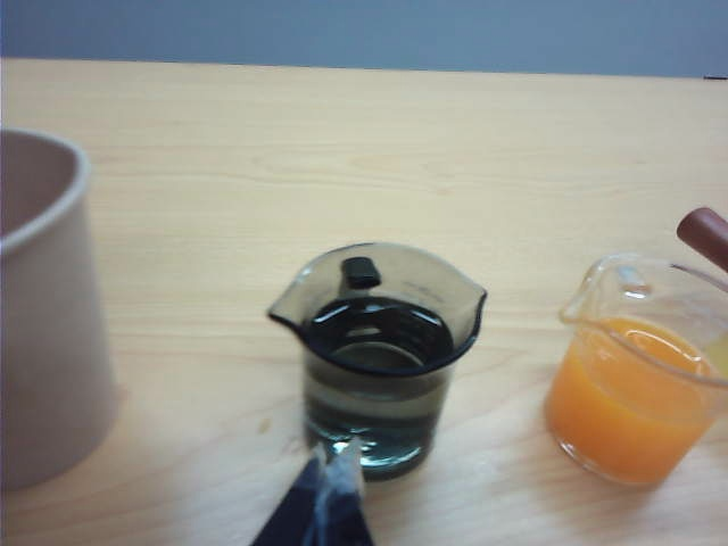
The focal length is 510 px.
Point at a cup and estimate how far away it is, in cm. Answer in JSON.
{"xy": [59, 404], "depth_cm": 15.2}
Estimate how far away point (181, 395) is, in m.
0.196
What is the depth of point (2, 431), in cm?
14.1
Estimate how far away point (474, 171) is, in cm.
36.0
